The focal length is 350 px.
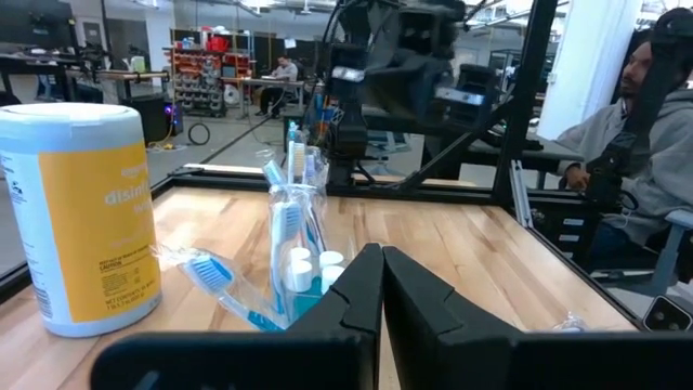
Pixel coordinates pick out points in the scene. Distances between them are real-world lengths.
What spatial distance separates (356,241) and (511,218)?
0.36 metres

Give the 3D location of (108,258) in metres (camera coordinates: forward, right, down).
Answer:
(0.335, -0.232, 0.058)

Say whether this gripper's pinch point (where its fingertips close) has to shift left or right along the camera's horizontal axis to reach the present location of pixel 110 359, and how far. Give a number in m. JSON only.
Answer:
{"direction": "left", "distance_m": 0.035}

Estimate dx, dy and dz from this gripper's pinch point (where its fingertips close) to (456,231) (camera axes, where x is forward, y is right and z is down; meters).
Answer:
(0.533, 0.185, 0.041)

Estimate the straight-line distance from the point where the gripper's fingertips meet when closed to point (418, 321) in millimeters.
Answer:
42

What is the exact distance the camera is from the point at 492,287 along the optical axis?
1.566 ft

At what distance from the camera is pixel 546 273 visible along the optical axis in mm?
521

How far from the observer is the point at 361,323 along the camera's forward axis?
61mm

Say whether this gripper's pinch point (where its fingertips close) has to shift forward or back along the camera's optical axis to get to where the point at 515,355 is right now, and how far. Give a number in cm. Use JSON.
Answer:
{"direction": "back", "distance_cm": 7.4}

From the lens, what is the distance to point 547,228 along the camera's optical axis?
799 mm

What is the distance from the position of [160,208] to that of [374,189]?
0.43 meters

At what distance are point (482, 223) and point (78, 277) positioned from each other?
627 millimetres

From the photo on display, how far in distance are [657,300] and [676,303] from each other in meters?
0.02

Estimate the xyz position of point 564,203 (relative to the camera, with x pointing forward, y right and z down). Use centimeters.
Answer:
(78.1, 48.2, 1.0)

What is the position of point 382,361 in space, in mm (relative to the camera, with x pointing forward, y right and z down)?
(348, 33, 162)

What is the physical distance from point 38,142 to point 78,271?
0.12 meters

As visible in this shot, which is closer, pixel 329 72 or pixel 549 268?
pixel 329 72

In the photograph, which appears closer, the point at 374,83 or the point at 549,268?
the point at 374,83

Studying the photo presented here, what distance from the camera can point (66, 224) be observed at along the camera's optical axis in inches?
12.08

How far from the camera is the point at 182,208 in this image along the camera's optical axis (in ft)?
2.14

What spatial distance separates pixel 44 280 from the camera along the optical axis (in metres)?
0.33

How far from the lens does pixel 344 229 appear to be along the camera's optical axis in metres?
0.62

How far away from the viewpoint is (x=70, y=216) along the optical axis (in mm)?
306

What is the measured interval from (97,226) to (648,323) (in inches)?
23.62

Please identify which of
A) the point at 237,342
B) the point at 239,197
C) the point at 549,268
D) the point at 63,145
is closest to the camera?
the point at 237,342

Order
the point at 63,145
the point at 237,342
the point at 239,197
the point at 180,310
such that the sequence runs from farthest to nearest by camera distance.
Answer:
the point at 239,197 → the point at 180,310 → the point at 63,145 → the point at 237,342
